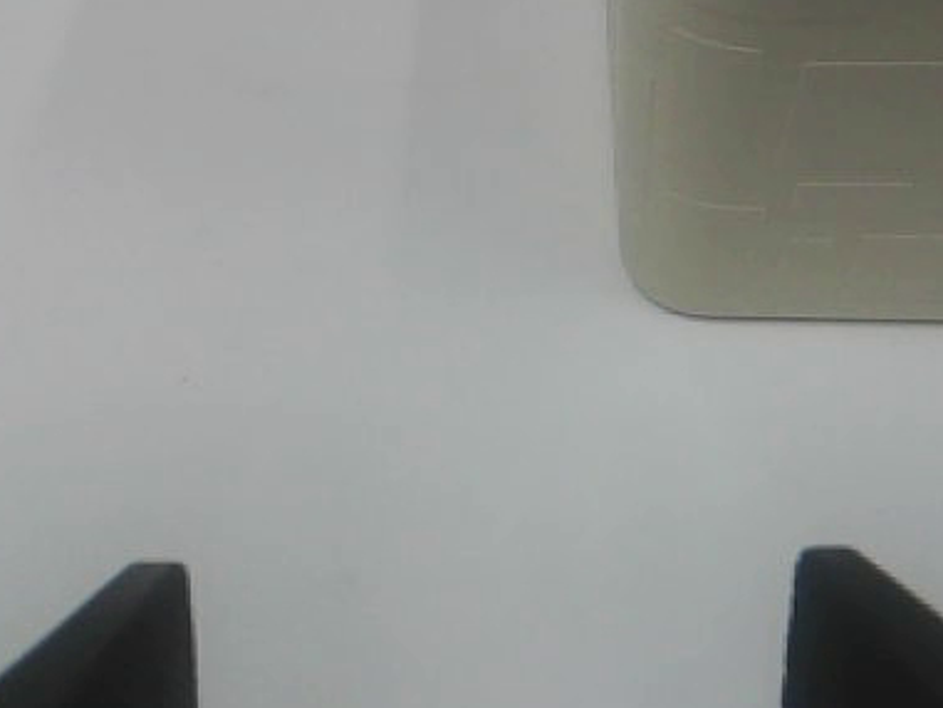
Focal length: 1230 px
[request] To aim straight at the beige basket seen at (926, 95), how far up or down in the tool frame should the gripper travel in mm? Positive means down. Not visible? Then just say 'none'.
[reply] -8
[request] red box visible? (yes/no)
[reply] no
